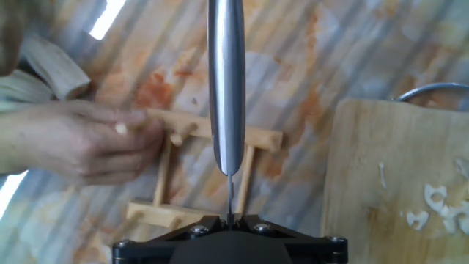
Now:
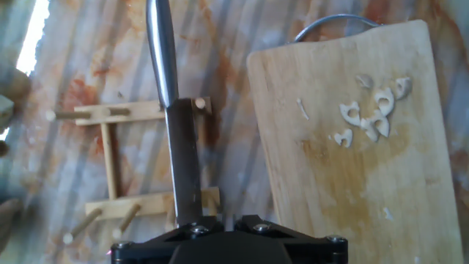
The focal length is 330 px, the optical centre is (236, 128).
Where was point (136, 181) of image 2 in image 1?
[184, 191]
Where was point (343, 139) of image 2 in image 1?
[415, 221]
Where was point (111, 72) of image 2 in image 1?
[192, 76]
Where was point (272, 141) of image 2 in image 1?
[337, 198]
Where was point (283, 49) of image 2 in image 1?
[384, 105]
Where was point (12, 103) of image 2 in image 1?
[88, 79]
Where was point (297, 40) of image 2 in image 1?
[403, 99]
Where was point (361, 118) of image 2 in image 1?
[444, 205]
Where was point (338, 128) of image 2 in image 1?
[414, 207]
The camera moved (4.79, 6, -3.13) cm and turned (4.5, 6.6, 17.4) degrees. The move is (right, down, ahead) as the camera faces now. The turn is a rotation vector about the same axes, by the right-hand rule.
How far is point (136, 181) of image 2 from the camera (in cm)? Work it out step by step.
In image 1: (184, 191)
Lens distortion: small
Without the rotation = (184, 191) rotated by (-4.5, -6.6, -17.4) degrees = (170, 239)
Shift in y = 239 - 181 = 58 px
Pixels from centre = 239 - 128 = 111 px
Depth = (focal length × move down - pixels from centre × move ahead) / shift = (330 × 6 - 111 × (-3.13)) / 58 = (1980 - (-347.43)) / 58 = 2327.43 / 58 = 40.1 cm
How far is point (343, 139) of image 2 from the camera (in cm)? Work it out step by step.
In image 1: (415, 221)
Lens distortion: small
Without the rotation = (415, 221) rotated by (-4.5, -6.6, -17.4) degrees = (394, 192)
Shift in y = 192 - 139 = 53 px
Pixels from centre = 192 - 128 = 64 px
Depth = (focal length × move down - pixels from centre × move ahead) / shift = (330 × 6 - 64 × (-3.13)) / 53 = (1980 - (-200.32)) / 53 = 2180.32 / 53 = 41.1 cm
